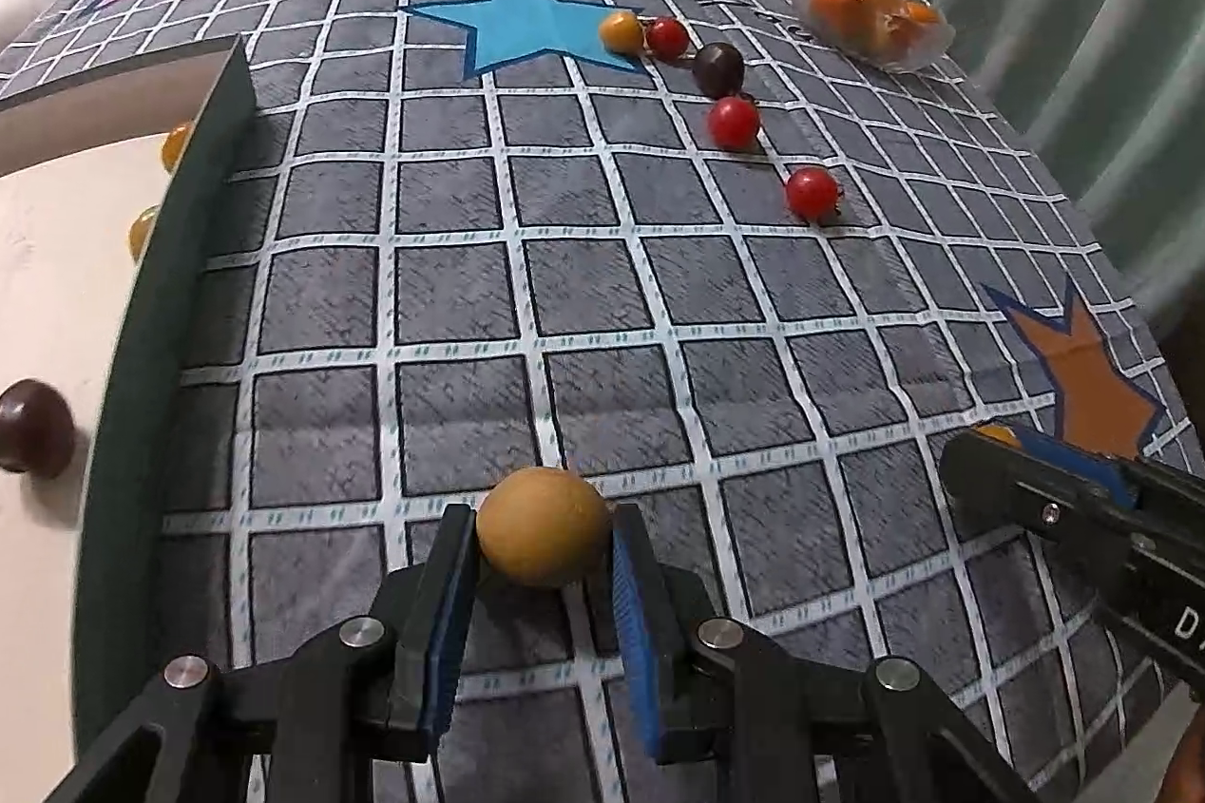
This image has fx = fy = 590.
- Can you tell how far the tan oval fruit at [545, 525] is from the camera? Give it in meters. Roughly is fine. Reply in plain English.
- The tan oval fruit at [545, 525] is at a depth of 0.10 m.
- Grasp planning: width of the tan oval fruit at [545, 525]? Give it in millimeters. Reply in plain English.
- To grasp the tan oval fruit at [545, 525], the gripper must open about 24 mm.
